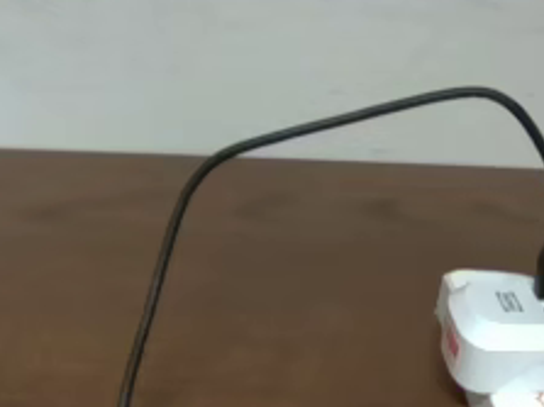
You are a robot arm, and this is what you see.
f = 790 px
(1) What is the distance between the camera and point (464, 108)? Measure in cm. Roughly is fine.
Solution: 61
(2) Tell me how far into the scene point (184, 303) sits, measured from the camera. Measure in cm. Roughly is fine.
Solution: 43
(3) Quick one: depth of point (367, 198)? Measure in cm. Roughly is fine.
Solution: 56
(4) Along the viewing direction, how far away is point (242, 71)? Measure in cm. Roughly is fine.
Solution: 60
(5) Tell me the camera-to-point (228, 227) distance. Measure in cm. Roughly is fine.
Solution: 51
